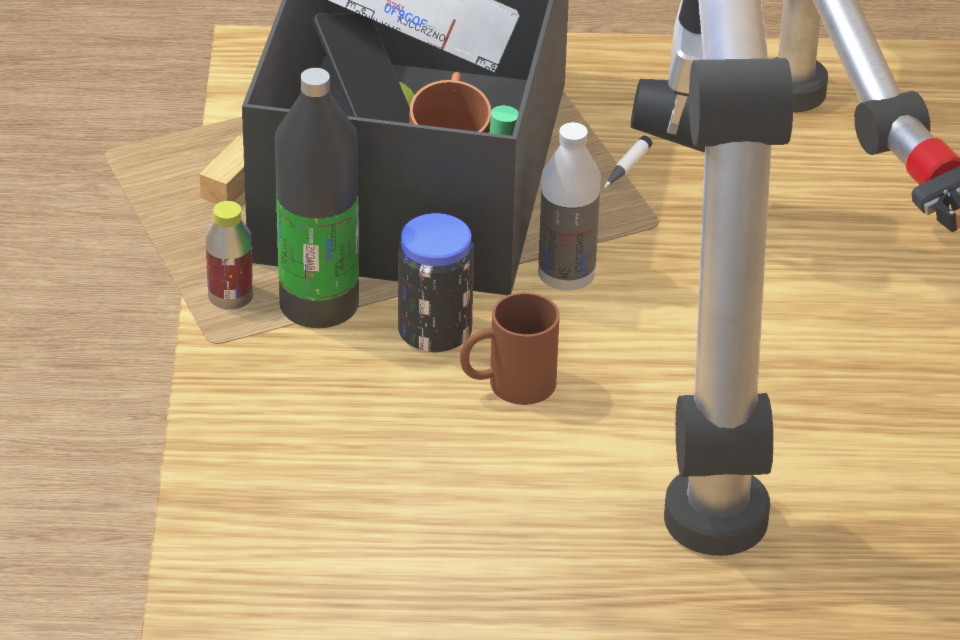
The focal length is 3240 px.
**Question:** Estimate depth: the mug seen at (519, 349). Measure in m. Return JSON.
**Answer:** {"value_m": 3.42}

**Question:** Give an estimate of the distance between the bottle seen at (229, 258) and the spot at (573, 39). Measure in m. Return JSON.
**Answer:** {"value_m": 0.65}

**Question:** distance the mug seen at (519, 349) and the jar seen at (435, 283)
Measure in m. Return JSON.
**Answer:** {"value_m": 0.12}

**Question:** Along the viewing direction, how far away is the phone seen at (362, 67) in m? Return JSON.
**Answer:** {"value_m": 3.62}

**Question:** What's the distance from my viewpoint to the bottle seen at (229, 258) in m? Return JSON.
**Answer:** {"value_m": 3.53}

